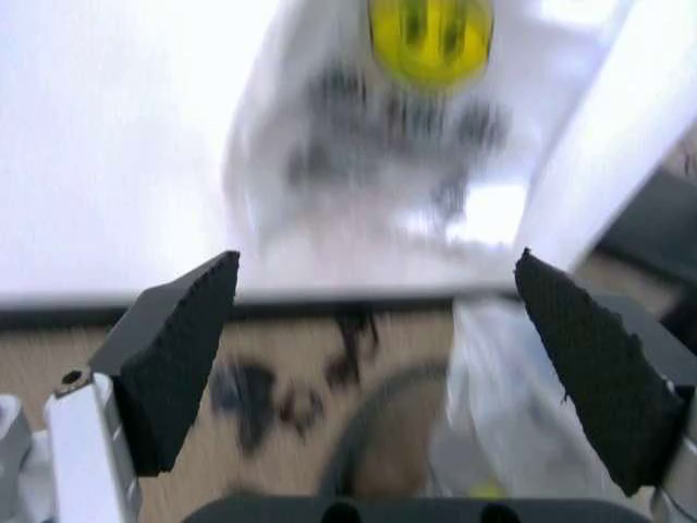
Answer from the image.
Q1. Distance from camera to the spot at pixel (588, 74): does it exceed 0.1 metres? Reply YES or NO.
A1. YES

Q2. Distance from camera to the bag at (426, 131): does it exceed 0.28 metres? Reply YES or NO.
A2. YES

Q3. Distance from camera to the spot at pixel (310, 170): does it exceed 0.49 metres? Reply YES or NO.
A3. NO

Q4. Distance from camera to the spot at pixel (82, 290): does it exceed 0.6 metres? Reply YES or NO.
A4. NO

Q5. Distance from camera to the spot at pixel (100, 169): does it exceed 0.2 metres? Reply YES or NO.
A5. YES

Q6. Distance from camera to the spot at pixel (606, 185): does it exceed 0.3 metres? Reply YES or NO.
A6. YES

